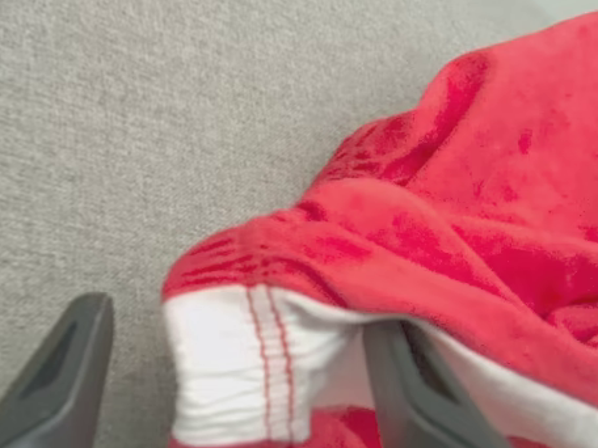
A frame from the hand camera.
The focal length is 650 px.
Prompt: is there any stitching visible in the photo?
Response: yes, there are lines of stitching near the edge of the cloth.

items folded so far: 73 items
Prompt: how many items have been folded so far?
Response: 73 items

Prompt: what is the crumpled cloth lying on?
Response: a grey woven-looking surface

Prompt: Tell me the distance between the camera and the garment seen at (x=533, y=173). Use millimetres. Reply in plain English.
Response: 214 mm or so.

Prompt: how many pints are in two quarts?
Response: four pints

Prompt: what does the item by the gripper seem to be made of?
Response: soft, velvety fabric

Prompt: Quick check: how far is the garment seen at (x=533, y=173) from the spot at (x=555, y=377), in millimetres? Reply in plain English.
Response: Just about 113 mm.

